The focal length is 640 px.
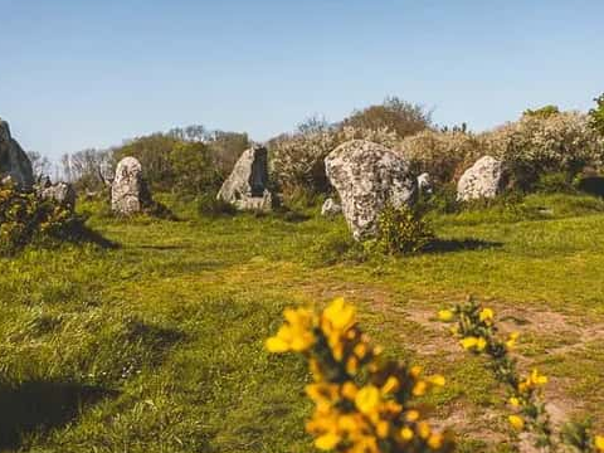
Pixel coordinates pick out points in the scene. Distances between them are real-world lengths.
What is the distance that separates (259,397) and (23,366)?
2.44 m

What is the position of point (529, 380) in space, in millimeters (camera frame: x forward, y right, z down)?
(2844, 1022, 693)

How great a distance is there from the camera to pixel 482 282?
11.0 metres

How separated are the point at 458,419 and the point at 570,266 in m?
7.86

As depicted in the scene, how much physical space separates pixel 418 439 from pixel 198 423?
13.7 feet

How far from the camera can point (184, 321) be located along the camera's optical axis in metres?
8.89

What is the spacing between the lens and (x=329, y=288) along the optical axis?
1118 cm

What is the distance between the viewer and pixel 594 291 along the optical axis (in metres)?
10.3

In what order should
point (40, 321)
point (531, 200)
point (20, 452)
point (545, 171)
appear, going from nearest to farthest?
point (20, 452), point (40, 321), point (531, 200), point (545, 171)

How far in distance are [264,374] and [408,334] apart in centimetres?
221

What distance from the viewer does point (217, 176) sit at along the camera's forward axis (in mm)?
32560

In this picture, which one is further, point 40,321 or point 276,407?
point 40,321

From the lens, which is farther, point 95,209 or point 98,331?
point 95,209

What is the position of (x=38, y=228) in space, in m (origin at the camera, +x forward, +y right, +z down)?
(13.92, -5.70, 0.04)

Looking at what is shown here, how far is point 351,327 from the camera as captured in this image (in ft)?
6.21

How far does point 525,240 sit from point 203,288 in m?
8.20

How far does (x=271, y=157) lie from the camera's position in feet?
110

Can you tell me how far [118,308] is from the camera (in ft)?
29.4

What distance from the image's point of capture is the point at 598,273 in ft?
38.2

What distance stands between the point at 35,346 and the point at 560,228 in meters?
14.7

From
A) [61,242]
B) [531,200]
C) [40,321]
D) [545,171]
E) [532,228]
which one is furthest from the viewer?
[545,171]

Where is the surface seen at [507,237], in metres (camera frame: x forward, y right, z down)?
(16.29, 5.31, 0.27)

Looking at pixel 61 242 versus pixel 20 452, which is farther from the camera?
pixel 61 242
